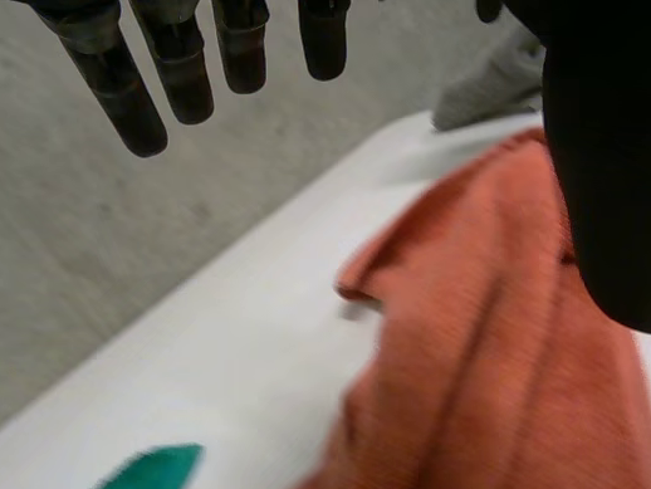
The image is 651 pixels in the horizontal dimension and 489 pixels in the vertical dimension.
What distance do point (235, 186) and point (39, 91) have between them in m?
0.293

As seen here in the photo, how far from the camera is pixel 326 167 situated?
3.020ft

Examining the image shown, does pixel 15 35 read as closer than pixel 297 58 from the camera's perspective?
Yes

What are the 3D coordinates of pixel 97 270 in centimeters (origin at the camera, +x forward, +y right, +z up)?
(67.6, -31.0, -3.6)

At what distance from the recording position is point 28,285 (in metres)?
0.626

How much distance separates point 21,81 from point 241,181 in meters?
0.322

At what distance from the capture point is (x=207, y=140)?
2.545ft

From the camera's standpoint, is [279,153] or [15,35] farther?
[279,153]

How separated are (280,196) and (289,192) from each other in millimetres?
20

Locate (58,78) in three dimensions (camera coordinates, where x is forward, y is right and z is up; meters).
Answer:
(0.645, -0.342, 0.212)

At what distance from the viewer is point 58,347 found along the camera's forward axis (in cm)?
64.6

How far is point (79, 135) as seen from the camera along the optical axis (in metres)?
0.662

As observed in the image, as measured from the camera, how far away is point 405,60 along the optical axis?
105.1 cm

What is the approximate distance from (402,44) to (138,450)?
0.937 m

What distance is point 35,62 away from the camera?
63.0 cm

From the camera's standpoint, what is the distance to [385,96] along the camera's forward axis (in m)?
1.015

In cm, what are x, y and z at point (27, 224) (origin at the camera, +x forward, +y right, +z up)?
(62.5, -37.4, 2.5)

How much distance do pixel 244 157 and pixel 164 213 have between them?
0.538ft

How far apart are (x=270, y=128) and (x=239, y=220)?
168 millimetres

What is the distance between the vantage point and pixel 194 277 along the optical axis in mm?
734
